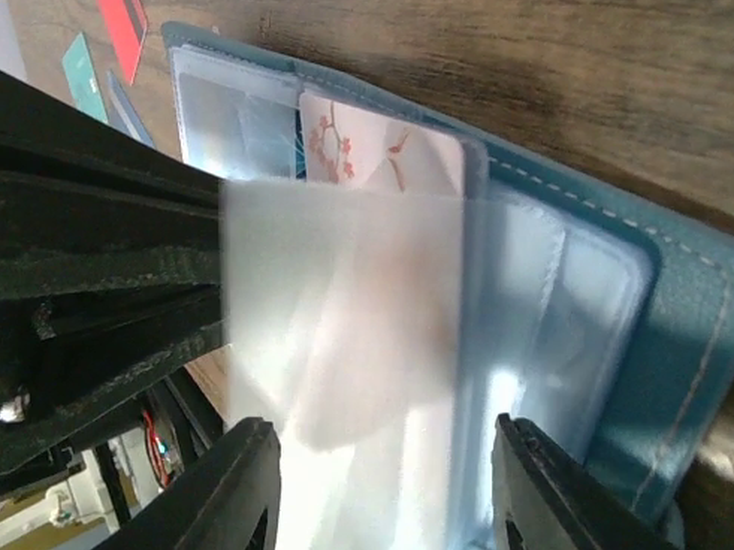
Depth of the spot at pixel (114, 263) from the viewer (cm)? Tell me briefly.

Along the camera's viewing axis, the spot at pixel (114, 263) is 9.3cm out.

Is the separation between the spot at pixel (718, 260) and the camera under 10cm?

Yes.

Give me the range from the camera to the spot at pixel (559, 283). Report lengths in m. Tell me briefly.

The spot at pixel (559, 283) lies at roughly 0.083m from the camera.

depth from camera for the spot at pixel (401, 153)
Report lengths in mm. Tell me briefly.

The spot at pixel (401, 153) is at a depth of 93mm.

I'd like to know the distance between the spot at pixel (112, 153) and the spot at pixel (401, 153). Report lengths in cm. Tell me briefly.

The distance separating the spot at pixel (112, 153) and the spot at pixel (401, 153) is roughly 5.1cm.

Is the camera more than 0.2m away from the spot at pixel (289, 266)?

No.

